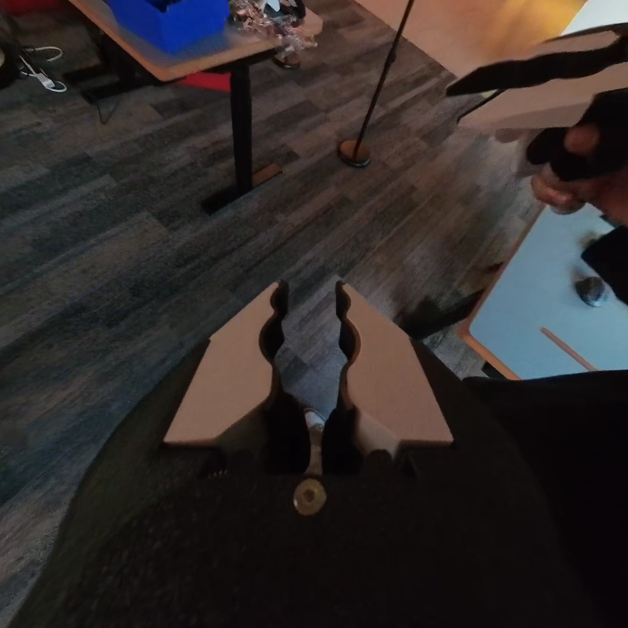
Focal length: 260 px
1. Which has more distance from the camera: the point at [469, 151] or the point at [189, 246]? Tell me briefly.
Looks like the point at [469, 151].
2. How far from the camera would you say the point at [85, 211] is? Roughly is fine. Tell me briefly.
It's roughly 1.3 m from the lens.
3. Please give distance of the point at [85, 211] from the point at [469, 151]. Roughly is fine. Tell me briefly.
2.8 m
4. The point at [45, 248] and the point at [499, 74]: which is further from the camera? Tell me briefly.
The point at [45, 248], by depth.
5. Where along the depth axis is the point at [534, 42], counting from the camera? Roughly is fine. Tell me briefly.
It's roughly 3.3 m from the lens.
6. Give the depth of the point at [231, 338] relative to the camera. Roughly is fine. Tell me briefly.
Its depth is about 0.1 m.
